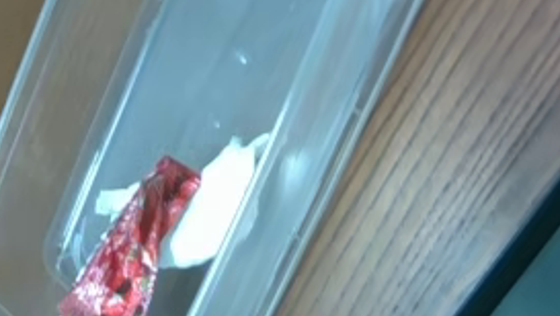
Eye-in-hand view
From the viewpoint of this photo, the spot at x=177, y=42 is 18.9 inches away.
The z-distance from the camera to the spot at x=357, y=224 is 16.4 inches.
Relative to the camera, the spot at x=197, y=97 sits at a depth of 18.4 inches.
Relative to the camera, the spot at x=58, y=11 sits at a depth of 16.4 inches.
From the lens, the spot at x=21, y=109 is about 16.4 inches away.
